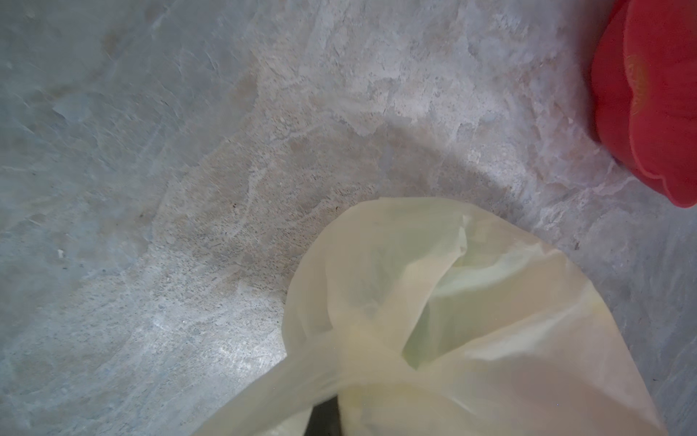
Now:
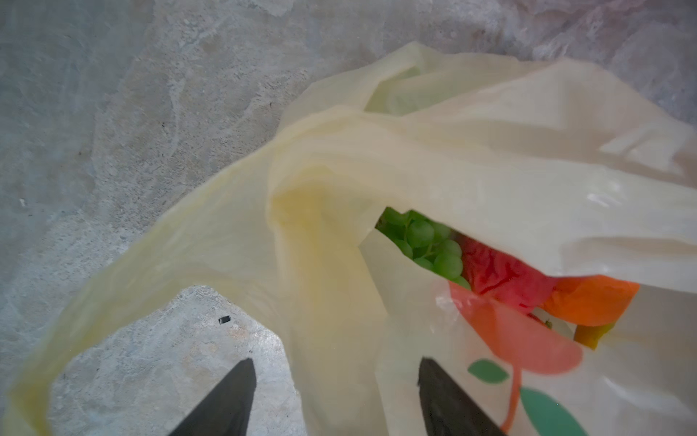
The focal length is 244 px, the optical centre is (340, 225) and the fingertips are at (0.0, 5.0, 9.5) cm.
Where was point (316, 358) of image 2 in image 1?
out of view
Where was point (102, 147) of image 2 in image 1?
[167, 214]
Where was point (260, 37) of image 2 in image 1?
[342, 149]
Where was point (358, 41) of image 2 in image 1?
[419, 173]
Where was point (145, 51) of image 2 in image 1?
[236, 135]
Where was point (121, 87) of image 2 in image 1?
[203, 162]
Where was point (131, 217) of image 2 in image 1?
[176, 288]
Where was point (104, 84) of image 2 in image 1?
[187, 156]
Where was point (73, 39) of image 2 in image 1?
[169, 107]
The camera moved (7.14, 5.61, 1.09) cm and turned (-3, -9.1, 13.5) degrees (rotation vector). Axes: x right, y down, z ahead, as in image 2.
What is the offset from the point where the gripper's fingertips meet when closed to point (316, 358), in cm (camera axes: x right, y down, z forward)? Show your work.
Match in image 1: out of view, so can't triangulate
Depth ≈ 11.0 cm
Right of the camera ≈ -1.1 cm
Down from the camera ≈ 5.6 cm
From the fingertips = (right, down, depth) - fingertips = (-1.1, 5.6, 11.0) - (0.0, 5.0, 9.5) = (-1.1, 0.6, 1.5) cm
Would the fingertips close on that exact spot? maybe
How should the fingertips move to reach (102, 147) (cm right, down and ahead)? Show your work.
Match in image 1: (167, 214)
Lens distortion: small
Corrected for the turn = (167, 214) rotated by (3, 9.1, -13.5) degrees = (220, 236)
Shift in x = 220 - 102 = 118 px
Pixels from centre = 220 - 340 = -120 px
Depth = (focal length × move right - pixels from centre × move ahead) / shift = (244 × 7.14 - (-120) × 1.09) / 118 = (1742.16 - (-130.8)) / 118 = 1872.96 / 118 = 15.9 cm
Right of the camera ≈ -15.5 cm
Down from the camera ≈ -4.7 cm
From the fingertips = (right, down, depth) - fingertips = (-15.5, -4.7, 15.9) - (0.0, 5.0, 9.5) = (-15.5, -9.7, 6.4) cm
Would the fingertips close on that exact spot? no
